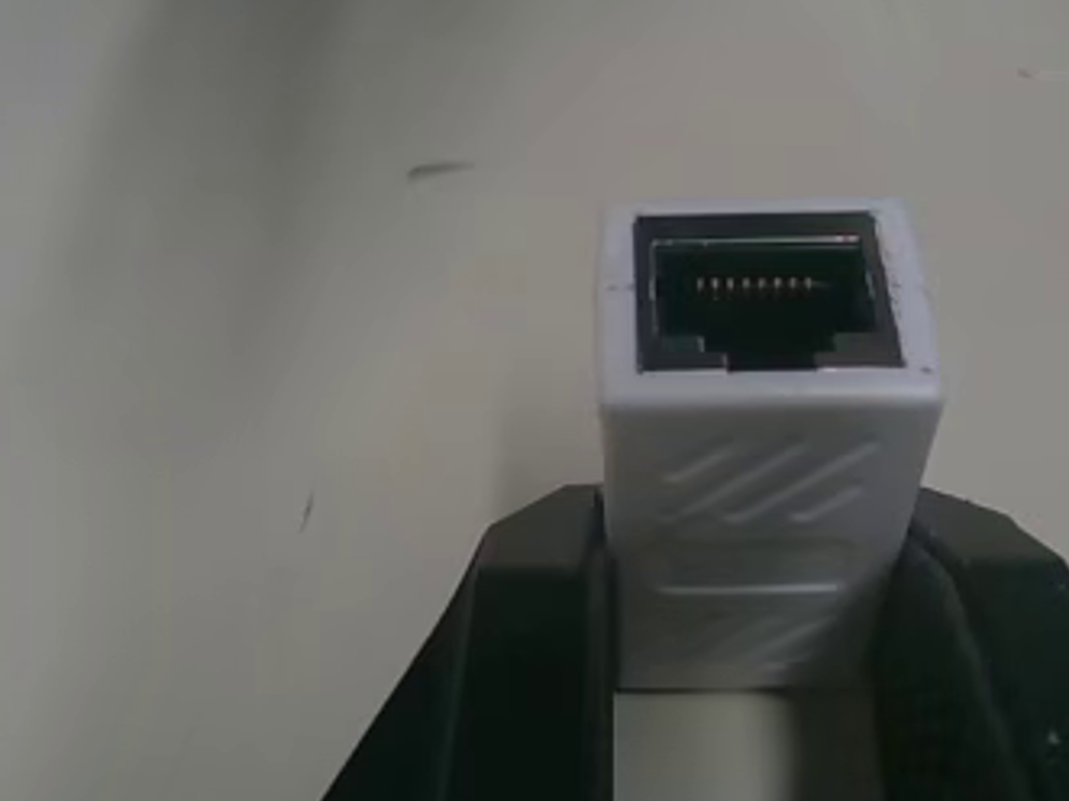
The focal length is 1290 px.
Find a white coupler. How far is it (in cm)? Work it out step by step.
Position in the image: (767, 479)
Edge pixels: (606, 450), (932, 442)
Span in the image = √((932 - 606)² + (450 - 442)²) = 326 px
True span ≈ 2.0 cm
Depth = focal length · true span / span in the image = 1290 · 2.0 / 326 = 7.9 cm
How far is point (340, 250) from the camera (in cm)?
14.5
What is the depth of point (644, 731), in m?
0.10
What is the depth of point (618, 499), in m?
0.08
